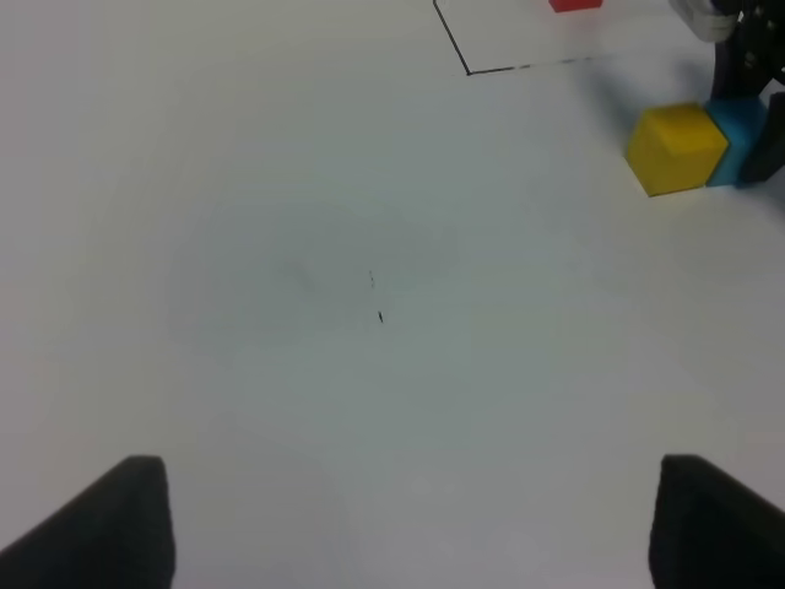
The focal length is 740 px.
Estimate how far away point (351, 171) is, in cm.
47.1
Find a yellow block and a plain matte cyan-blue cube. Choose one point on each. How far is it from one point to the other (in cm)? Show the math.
Yellow block: pixel (677, 146), depth ~ 44.4 cm
Plain matte cyan-blue cube: pixel (740, 117), depth ~ 45.6 cm
Difference across the image ~ 4.7 cm
Depth difference = 45.6 - 44.4 = 1.2 cm
Straight-line distance = sqrt(difference across the image**2 + depth difference**2) = sqrt(4.7**2 + 1.2**2) = 4.9 cm
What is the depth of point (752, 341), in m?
0.414
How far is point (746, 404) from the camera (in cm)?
39.1
